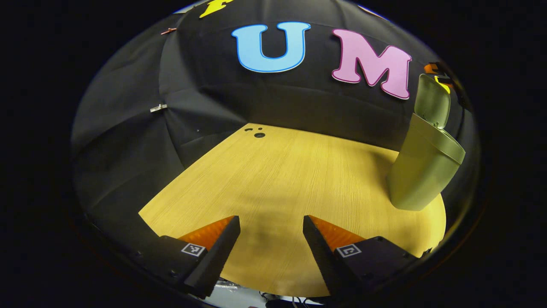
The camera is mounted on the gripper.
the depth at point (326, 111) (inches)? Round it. approximately 22in
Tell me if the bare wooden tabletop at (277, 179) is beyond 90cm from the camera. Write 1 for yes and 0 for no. 0
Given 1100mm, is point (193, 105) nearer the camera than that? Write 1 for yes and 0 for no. 1
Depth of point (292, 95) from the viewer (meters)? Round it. approximately 0.55m
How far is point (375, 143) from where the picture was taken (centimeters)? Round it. approximately 58cm
